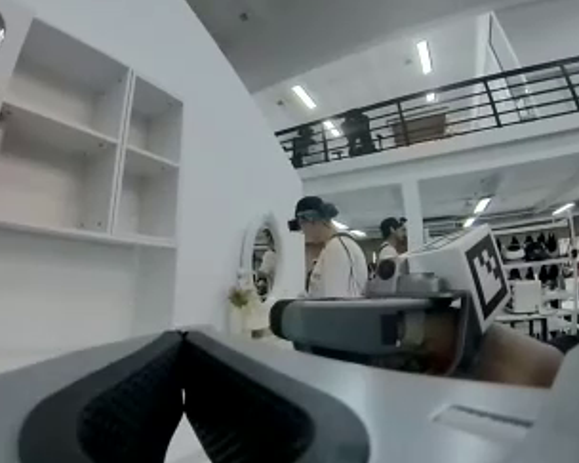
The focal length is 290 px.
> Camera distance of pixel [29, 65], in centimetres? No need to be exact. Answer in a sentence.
Seen from the camera, pixel [29, 65] lies at a depth of 65 centimetres.
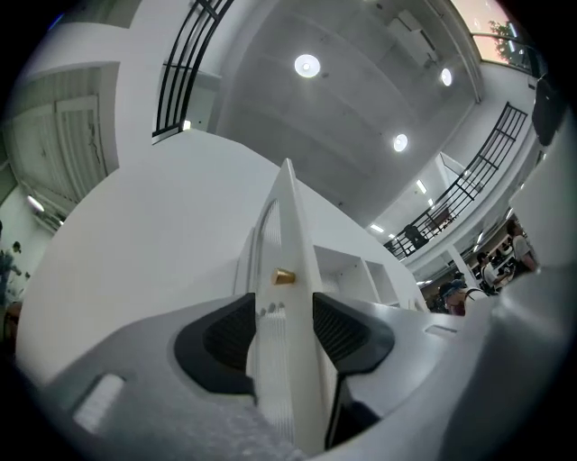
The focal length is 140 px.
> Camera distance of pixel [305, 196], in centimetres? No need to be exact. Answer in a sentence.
Seen from the camera, pixel [305, 196] lies at a depth of 163 centimetres.
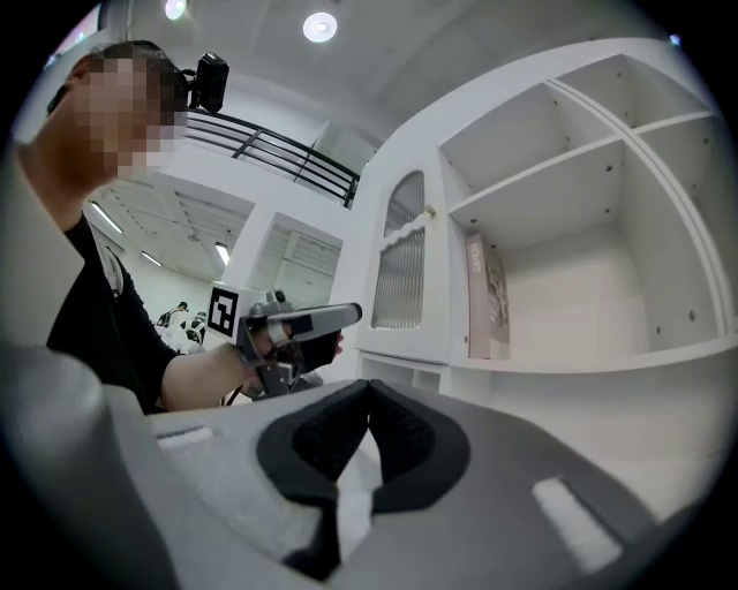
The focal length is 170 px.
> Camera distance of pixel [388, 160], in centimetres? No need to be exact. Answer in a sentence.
Seen from the camera, pixel [388, 160] lies at a depth of 157 centimetres.
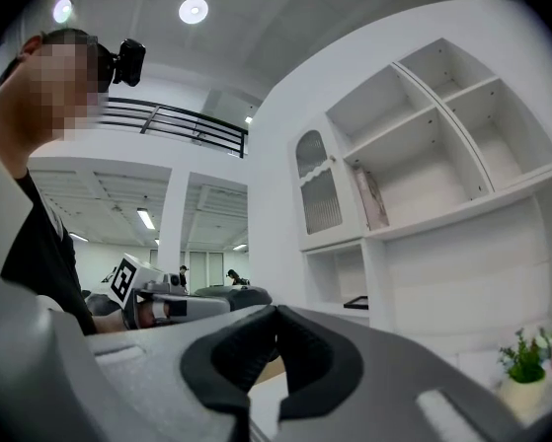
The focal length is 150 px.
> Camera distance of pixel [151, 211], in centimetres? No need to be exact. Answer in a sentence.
Seen from the camera, pixel [151, 211] lies at a depth of 284 centimetres.
